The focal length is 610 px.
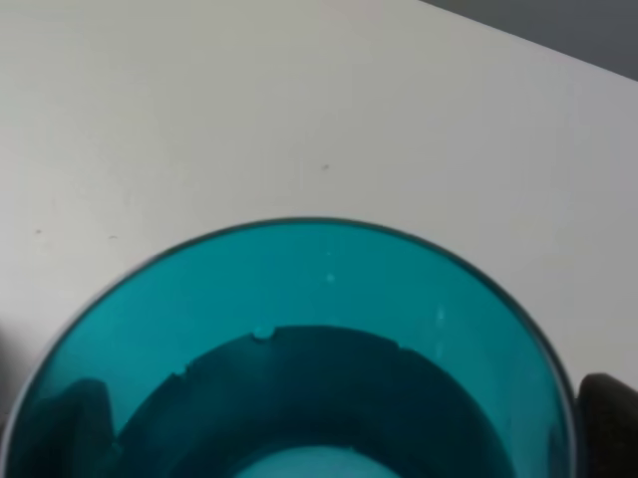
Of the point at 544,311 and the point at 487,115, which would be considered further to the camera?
the point at 487,115

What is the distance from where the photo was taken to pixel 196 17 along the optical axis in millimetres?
388

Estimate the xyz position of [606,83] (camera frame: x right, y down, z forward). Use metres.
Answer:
(0.148, -0.082, 0.318)

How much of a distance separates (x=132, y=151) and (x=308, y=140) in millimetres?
85

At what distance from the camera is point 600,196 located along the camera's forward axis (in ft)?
0.855

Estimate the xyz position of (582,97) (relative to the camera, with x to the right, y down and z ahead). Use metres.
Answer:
(0.133, -0.073, 0.311)

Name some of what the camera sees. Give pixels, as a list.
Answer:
- cup [299,329]

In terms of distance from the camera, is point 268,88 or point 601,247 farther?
point 268,88

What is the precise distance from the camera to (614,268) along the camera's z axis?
0.233 metres

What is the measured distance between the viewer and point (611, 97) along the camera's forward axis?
1.018ft

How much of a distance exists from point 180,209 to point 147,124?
0.228 feet

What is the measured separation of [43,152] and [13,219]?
4.7 cm

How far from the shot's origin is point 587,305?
0.221 meters

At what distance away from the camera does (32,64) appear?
1.170 ft

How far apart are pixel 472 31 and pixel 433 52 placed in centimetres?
3.3

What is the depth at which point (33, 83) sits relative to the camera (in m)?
0.342

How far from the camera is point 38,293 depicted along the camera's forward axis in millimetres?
234
